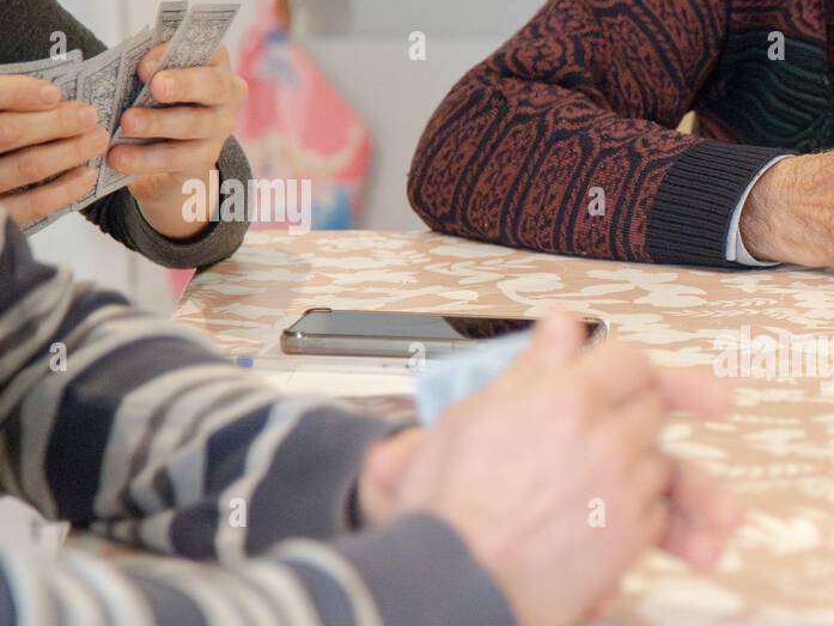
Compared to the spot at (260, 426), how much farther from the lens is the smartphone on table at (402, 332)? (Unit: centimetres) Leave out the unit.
32.4
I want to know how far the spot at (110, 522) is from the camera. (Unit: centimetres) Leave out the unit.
107.2
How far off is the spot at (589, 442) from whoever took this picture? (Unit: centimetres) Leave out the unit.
94.1
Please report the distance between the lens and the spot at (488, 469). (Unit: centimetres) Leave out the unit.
92.4
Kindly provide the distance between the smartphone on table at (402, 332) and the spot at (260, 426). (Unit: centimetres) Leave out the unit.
32.8
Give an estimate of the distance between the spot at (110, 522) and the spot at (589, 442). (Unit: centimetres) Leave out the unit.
24.4
